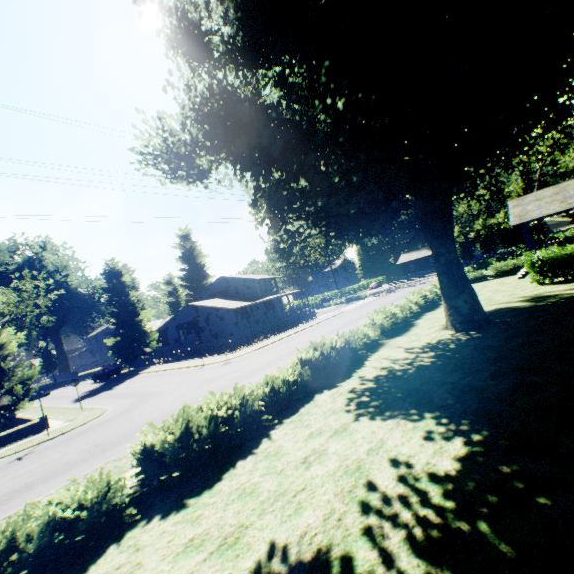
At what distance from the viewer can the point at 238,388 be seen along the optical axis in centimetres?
1029

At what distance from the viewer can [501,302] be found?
19756 mm

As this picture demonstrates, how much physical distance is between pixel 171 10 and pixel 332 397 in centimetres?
1304

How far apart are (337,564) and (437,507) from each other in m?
1.82

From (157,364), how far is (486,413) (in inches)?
1593

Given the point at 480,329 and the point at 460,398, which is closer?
the point at 460,398

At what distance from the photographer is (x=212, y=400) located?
10.2m

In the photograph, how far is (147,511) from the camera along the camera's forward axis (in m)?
7.39

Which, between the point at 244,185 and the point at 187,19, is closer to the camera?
the point at 187,19

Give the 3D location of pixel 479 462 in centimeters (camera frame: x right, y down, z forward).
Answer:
(353, 322, 592)

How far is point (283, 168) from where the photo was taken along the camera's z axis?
9.88 metres

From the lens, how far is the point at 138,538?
21.3 ft

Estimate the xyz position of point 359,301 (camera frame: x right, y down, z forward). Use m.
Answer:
(11.85, 2.38, 52.60)

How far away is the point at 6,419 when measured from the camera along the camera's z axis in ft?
88.9

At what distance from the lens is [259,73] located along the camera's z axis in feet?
36.8

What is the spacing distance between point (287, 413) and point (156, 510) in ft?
16.0

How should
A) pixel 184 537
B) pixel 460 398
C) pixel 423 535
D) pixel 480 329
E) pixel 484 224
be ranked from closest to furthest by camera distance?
pixel 423 535
pixel 184 537
pixel 460 398
pixel 480 329
pixel 484 224

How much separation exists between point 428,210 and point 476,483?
43.7ft

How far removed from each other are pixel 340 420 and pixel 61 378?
7925 cm

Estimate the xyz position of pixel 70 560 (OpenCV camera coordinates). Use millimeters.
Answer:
(-4324, 5456, 6386)

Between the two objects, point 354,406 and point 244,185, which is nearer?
point 354,406

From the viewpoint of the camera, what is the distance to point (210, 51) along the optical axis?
10847mm

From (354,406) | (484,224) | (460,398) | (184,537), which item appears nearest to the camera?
(184,537)
